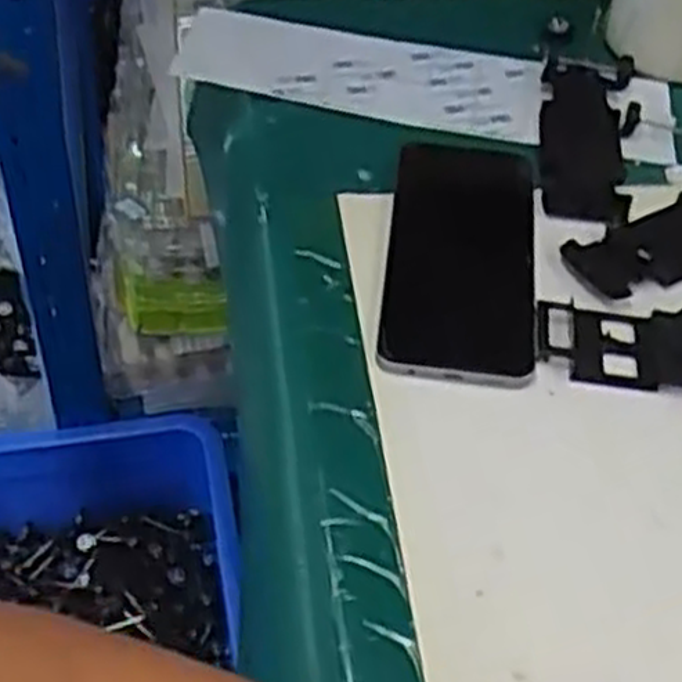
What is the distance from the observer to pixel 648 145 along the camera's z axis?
62.2cm

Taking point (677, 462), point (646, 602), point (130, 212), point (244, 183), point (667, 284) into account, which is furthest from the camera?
point (130, 212)

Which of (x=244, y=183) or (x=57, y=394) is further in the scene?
(x=57, y=394)

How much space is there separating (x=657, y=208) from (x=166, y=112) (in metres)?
0.485

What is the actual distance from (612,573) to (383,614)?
0.098 m

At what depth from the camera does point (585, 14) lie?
2.253ft

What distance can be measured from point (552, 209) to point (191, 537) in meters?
0.646

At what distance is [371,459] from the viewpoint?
0.461 metres

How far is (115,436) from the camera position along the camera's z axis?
1.020 meters

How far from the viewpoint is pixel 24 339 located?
1204mm

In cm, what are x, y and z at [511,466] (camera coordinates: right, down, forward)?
(7.5, 5.5, 46.8)

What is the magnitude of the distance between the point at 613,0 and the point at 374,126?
0.602ft

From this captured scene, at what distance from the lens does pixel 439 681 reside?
398 mm

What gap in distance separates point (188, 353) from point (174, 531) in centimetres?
21.5

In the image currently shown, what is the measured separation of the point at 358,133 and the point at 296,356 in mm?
171

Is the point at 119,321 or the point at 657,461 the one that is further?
the point at 119,321

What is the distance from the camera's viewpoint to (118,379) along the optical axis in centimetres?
101.5

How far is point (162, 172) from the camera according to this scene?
88.9cm

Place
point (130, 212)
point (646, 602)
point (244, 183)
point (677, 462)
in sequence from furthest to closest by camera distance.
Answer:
1. point (130, 212)
2. point (244, 183)
3. point (677, 462)
4. point (646, 602)

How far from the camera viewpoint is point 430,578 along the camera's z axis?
42.8cm

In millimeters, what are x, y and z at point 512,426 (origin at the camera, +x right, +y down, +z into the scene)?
(78, 39, 483)

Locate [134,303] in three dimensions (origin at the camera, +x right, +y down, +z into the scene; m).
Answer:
(-0.179, -0.033, 0.938)

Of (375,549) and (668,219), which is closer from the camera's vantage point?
(375,549)
